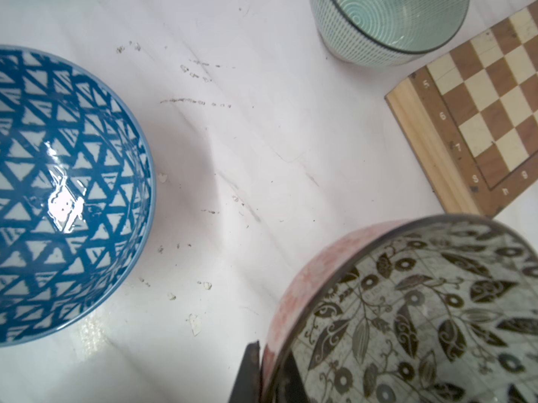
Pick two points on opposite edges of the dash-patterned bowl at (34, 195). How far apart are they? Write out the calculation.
Real span ≈ 11.5 cm
Edge pixels: (34, 50), (34, 338)
Span in the image = 338 − 50 = 288 px
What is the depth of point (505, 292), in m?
0.099
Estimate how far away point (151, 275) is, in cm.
16.6
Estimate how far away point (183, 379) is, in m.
0.165
